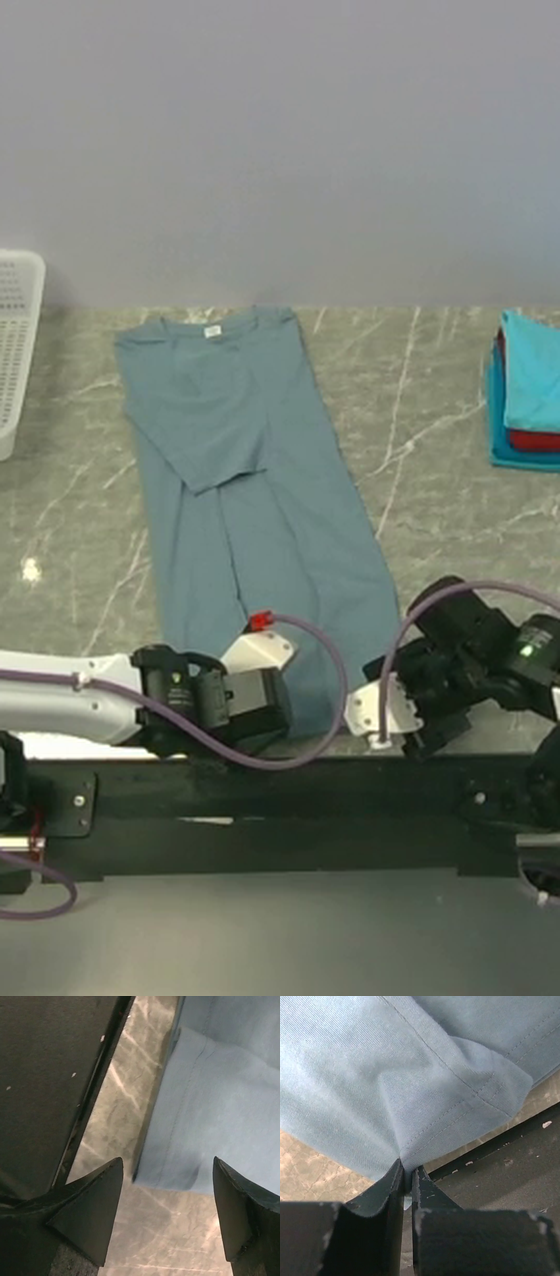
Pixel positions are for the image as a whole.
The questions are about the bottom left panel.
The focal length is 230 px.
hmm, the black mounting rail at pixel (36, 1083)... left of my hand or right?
left
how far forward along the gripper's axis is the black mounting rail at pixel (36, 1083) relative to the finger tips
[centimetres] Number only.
2.5
